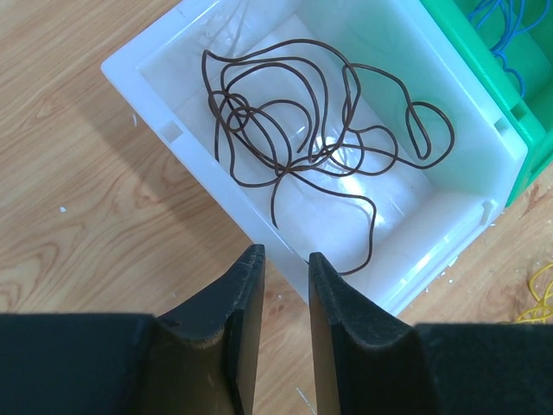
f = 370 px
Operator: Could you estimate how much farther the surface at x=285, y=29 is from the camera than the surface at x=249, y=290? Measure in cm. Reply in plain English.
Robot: Taking the surface at x=249, y=290 as the reference, the surface at x=285, y=29 is farther away by 12.4cm.
